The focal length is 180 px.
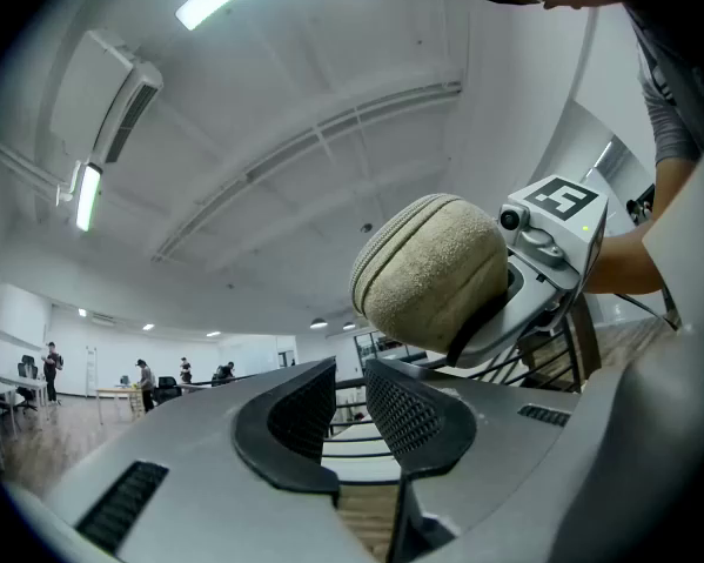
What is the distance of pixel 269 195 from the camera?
2.864m

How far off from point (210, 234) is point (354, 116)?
11.608 ft

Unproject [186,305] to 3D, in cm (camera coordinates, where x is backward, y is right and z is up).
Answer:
(-358.4, -423.4, -65.2)

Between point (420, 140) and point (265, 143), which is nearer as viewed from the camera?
point (265, 143)

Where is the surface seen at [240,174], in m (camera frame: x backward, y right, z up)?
(-2.070, -1.612, 1.531)

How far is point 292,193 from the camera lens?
9.776ft

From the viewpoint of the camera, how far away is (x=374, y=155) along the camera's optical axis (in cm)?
268.2

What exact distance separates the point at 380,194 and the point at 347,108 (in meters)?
1.959

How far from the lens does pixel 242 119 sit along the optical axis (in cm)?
148.2

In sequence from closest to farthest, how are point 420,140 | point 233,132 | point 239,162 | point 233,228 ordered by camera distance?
1. point 233,132
2. point 239,162
3. point 420,140
4. point 233,228

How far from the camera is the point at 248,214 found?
3.087 metres

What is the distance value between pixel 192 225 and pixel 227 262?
161.3 centimetres

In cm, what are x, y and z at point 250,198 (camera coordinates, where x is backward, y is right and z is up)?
(-276.6, -182.4, 149.4)

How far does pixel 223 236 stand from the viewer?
3364 mm

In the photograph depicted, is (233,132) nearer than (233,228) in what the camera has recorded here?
Yes

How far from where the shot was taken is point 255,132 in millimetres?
1676

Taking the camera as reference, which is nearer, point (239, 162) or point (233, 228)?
point (239, 162)

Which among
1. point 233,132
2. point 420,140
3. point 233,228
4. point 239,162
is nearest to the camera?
point 233,132

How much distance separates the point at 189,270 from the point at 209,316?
1362 mm

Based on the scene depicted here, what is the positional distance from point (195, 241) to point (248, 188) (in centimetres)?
209.5

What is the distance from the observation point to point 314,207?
11.171 feet

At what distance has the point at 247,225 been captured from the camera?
331.8 cm

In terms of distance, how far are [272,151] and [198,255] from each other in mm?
3373
